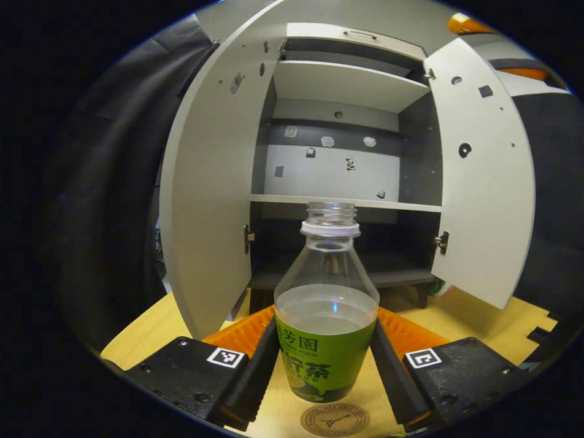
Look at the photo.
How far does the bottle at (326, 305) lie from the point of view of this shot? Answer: 3 in
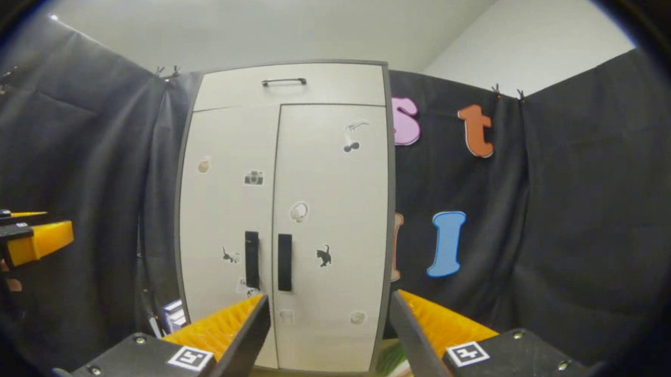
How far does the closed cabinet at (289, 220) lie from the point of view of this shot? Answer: 20 in
